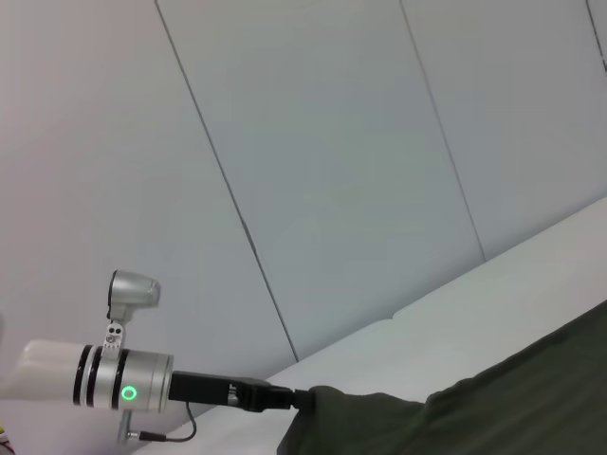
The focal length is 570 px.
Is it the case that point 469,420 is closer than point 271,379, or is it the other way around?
point 469,420

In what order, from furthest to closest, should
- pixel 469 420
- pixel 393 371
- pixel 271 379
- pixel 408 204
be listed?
1. pixel 408 204
2. pixel 271 379
3. pixel 393 371
4. pixel 469 420

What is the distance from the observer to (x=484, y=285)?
88.6cm

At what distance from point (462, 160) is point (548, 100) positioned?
0.21 meters

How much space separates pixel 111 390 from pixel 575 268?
2.051 ft

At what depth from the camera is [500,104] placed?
1.02 m

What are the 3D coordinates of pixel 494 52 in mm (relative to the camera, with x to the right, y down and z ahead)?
(323, -309, 1008)

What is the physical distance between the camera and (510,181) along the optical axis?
40.67 inches

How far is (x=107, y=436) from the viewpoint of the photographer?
0.81 metres

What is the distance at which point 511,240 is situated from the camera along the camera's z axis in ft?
3.41

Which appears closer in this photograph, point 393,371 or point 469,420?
point 469,420

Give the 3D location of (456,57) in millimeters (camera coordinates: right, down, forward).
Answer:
(251, -294, 982)

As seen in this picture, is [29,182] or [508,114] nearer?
[29,182]

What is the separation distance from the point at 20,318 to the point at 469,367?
0.57 m

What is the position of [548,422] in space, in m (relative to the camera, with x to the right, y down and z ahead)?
(0.202, 0.162, 0.489)

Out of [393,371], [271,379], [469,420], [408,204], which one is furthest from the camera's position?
[408,204]

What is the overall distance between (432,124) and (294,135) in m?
0.25

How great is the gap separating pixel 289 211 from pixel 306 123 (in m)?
0.14

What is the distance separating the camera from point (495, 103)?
1.01 meters

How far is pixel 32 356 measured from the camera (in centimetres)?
52.3

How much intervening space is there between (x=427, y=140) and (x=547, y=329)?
411mm

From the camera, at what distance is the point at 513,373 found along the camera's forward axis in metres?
0.59

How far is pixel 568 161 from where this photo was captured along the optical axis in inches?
42.30
